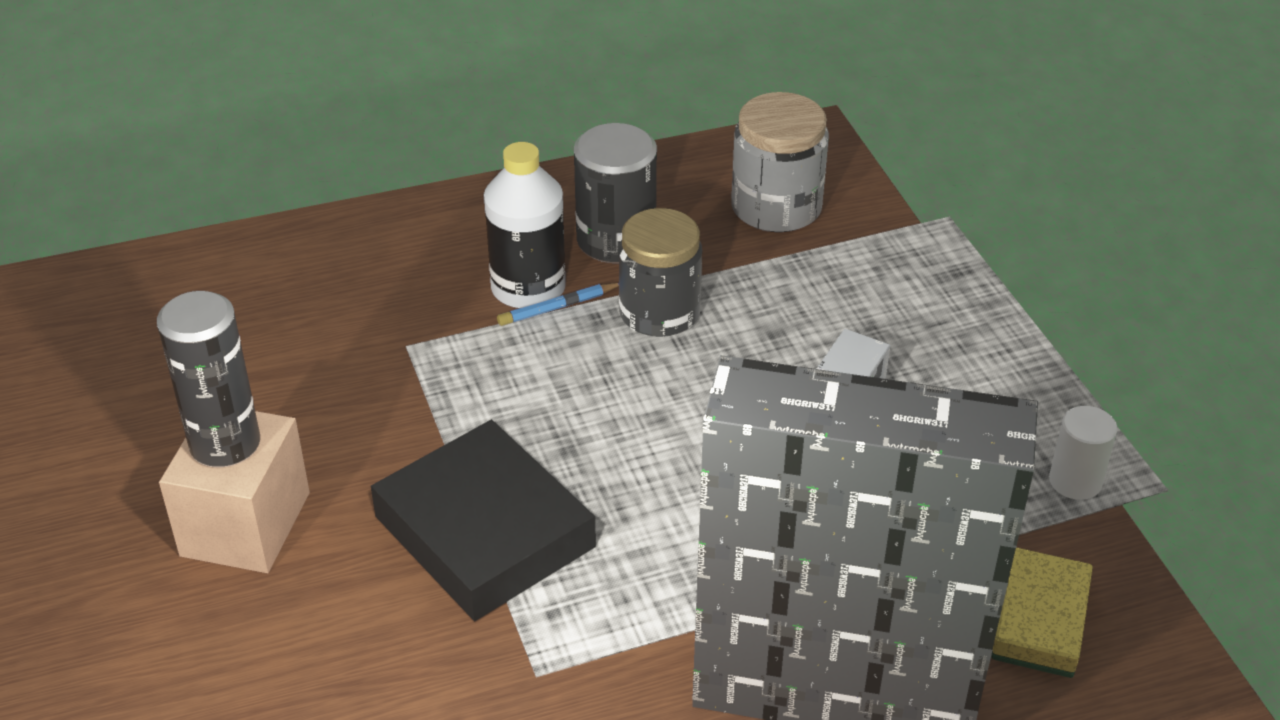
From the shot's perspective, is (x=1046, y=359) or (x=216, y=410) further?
(x=1046, y=359)

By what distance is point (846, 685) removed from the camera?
1.169m

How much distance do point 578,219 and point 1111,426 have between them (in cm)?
51.6

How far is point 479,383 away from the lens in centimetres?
146.2

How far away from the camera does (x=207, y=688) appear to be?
1234 millimetres

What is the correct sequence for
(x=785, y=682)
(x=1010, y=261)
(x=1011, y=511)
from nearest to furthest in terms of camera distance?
(x=1011, y=511) < (x=785, y=682) < (x=1010, y=261)

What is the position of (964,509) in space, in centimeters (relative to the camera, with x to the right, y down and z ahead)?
(19.4, 9.0, 103.0)

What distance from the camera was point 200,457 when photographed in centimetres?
126.7

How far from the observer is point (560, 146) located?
314.5 cm

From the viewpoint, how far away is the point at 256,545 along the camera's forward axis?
4.232ft

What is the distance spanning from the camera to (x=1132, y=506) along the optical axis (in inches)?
98.55

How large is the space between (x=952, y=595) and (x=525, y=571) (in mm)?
346

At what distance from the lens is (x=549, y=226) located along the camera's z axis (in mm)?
1483

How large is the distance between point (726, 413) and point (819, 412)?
0.183ft

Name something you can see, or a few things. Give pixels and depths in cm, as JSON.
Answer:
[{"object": "can", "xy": [209, 378], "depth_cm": 120.9}, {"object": "jar", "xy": [660, 272], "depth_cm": 145.0}]

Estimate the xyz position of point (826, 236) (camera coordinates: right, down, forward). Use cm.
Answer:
(17.5, -11.6, 161.0)

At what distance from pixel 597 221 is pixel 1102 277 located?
5.118ft

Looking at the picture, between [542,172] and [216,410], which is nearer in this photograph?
[216,410]
